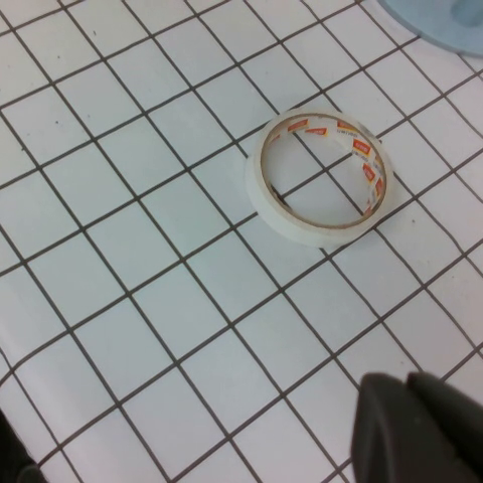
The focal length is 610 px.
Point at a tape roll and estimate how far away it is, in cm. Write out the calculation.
Location: (340, 128)
Opposite edges: (266, 125), (370, 228)
Size in the image = sqrt((370 - 266)^2 + (228 - 125)^2) = 146 px
Actual size: about 8.9 cm
Distance = focal length * actual size / size in the image = 610 * 8.9 / 146 = 37.2 cm
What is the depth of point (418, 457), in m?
0.083
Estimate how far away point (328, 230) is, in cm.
36.4
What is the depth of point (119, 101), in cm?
39.3
